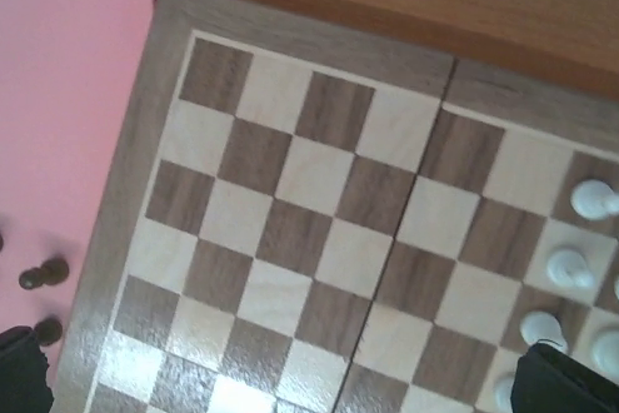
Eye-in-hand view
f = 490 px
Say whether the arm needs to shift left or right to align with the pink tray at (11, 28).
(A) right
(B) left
B
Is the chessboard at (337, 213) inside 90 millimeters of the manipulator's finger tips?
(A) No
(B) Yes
A
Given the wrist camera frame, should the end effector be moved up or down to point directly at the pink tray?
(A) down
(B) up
B
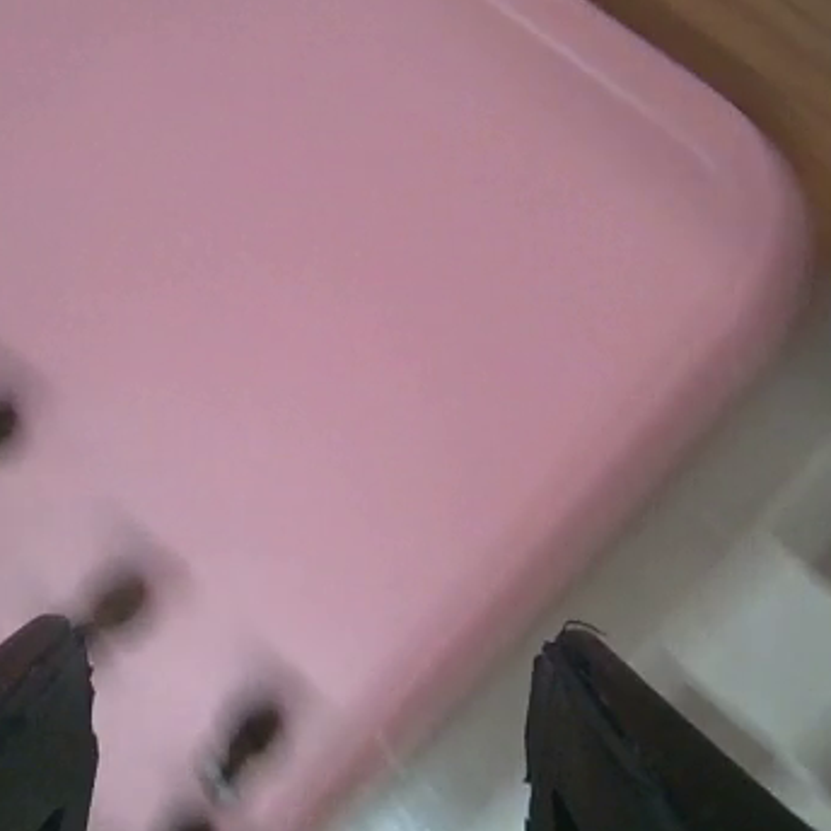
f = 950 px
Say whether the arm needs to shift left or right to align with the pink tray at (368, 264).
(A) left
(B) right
B
